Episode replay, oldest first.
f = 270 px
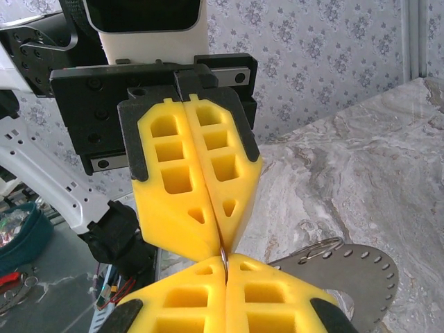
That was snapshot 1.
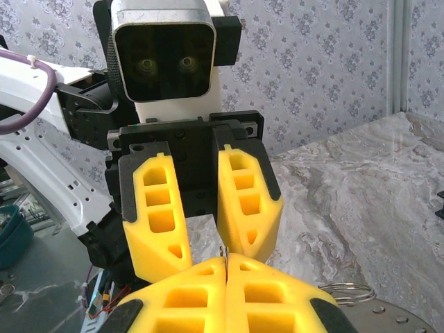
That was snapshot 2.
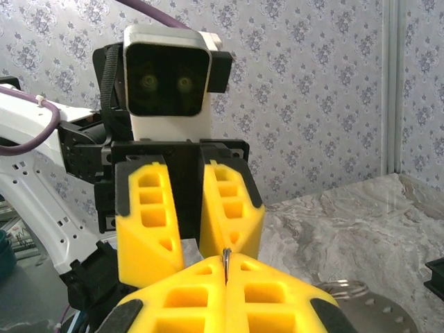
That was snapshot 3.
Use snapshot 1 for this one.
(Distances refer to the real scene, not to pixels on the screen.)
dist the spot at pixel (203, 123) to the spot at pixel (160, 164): 3 cm
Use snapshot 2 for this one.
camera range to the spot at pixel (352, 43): 70 cm
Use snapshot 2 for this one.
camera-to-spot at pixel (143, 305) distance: 6 cm
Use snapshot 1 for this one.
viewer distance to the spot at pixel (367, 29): 66 cm
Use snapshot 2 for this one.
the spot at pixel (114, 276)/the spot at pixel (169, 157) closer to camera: the spot at pixel (169, 157)
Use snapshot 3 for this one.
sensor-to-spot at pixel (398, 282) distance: 44 cm
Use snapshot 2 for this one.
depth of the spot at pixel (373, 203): 49 cm
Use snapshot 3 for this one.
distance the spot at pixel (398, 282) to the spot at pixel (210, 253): 45 cm
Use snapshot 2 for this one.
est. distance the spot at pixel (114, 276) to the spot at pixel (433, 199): 57 cm
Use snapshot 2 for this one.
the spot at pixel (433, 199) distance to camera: 46 cm
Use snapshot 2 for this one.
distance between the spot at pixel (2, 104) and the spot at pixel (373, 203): 59 cm
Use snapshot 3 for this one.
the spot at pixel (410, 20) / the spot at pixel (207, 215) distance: 78 cm
